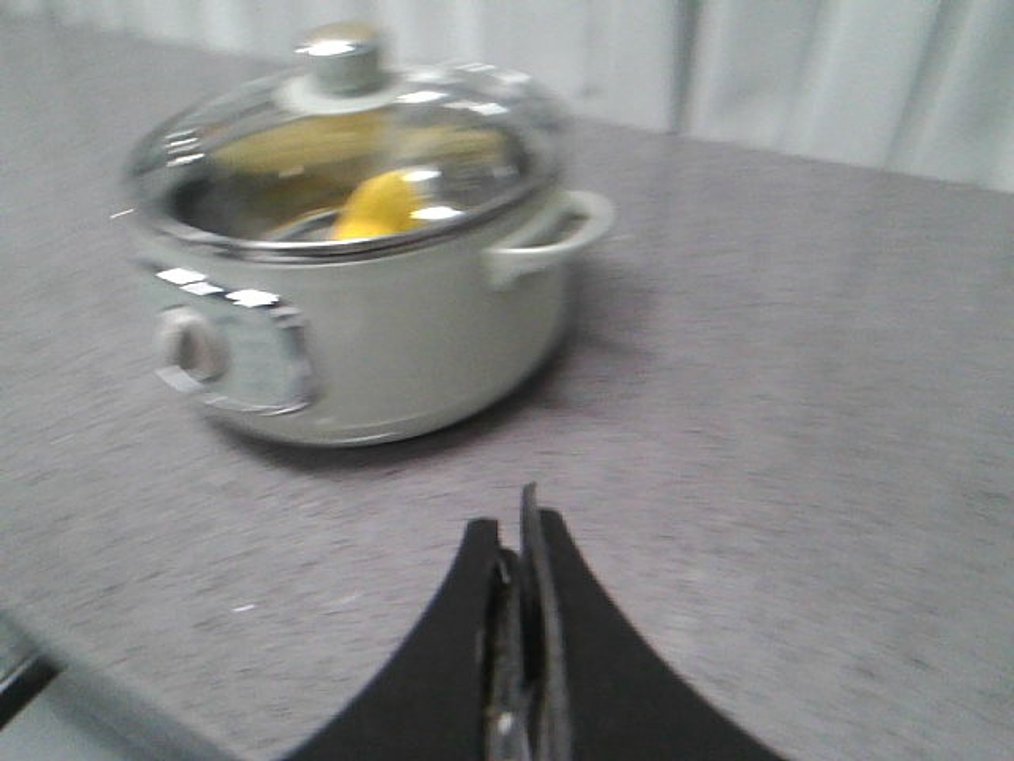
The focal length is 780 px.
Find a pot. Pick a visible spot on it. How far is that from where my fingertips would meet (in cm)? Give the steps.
Where the fingertips would meet: pixel (522, 576), depth ~ 11.7 cm
Pot: pixel (350, 281), depth ~ 35.6 cm
Forward = object depth - fingertip depth = 35.6 - 11.7 = 23.9 cm
Right of the fingertips ~ -7.2 cm
Down from the fingertips ~ -6.9 cm
Straight-line distance = sqrt(forward**2 + right**2 + down**2) = sqrt(23.9**2 + (-7.2)**2 + (-6.9)**2) = 25.9 cm
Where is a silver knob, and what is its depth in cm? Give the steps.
Location: (339, 51)
Edge pixels: (306, 64), (380, 54)
Span in the image = sqrt((380 - 306)**2 + (64 - 54)**2) = 75 px
Actual span ~ 3.8 cm
Depth = focal length * actual span / span in the image = 780 * 3.8 / 75 = 39.5 cm
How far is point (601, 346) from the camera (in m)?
0.51
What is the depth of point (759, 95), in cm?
70.7
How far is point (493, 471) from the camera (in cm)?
42.9
